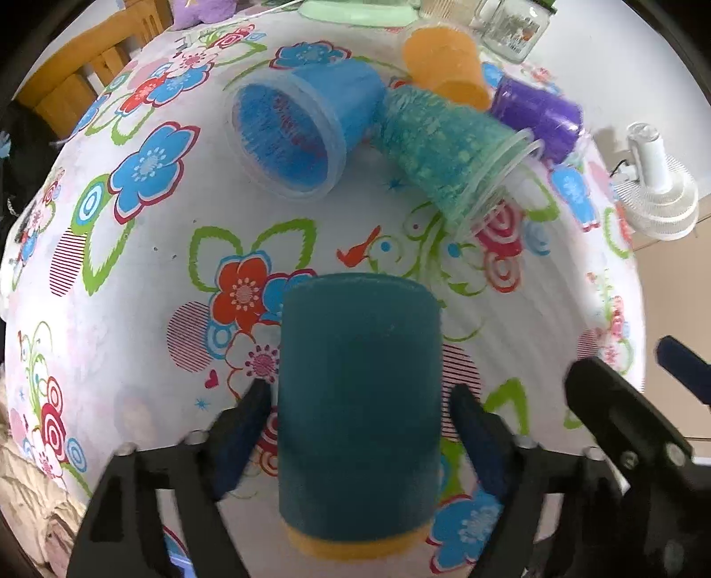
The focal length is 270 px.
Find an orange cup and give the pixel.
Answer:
[444, 66]

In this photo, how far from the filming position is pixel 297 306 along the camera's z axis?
93mm

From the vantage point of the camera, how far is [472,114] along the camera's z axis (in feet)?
0.337

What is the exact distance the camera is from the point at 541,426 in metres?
0.146

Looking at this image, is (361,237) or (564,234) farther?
(564,234)

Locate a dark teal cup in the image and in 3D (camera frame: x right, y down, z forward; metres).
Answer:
(360, 400), at (0.001, 0.028, 0.082)

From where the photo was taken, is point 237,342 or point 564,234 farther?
point 564,234

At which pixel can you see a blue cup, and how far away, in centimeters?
(302, 129), 14.9 centimeters

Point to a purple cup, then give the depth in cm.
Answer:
(538, 116), 14.0 cm

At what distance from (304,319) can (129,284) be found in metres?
0.134

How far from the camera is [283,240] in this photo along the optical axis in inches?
5.71

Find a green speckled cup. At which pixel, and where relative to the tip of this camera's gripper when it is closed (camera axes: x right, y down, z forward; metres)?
(444, 150), offset (0.041, -0.109, -0.023)

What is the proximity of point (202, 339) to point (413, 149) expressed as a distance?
150mm

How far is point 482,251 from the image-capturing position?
0.523 feet

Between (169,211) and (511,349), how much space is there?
0.779 ft

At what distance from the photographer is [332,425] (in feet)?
0.265

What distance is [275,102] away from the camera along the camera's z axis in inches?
4.76

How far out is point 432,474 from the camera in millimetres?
88

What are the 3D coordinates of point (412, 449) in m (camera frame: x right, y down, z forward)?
(0.018, 0.047, 0.084)

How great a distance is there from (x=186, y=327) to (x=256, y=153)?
11.1 centimetres

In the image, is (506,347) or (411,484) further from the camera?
(506,347)

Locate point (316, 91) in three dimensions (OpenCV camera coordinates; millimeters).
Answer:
(-17, -91, 85)
